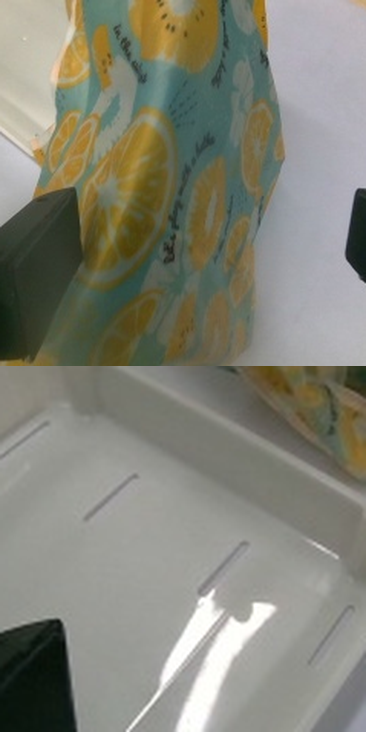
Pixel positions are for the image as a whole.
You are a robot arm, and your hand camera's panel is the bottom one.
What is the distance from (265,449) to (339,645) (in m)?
0.088

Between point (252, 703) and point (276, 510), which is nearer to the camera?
point (252, 703)

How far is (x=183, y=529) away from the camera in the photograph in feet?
0.905

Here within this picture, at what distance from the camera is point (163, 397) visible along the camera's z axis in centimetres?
27.6

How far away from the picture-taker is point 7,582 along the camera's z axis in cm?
26.5

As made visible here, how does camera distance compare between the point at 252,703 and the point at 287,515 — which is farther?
the point at 287,515

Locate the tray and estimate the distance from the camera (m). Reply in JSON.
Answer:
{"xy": [113, 551], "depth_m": 0.271}

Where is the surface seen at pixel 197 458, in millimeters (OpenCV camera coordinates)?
(8, -42, 287)

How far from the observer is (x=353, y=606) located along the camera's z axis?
24.9 centimetres

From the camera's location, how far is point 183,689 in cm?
23.4

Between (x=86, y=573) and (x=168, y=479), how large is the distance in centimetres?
6.1

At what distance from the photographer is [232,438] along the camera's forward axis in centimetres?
26.3

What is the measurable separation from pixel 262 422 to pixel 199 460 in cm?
5.2

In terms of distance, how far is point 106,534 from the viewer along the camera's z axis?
276 mm

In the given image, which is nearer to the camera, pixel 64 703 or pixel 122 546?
pixel 64 703

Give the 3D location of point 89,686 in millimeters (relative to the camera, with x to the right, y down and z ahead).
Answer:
(-35, 54, 237)

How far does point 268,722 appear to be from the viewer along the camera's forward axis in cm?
22.4

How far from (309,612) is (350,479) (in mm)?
79
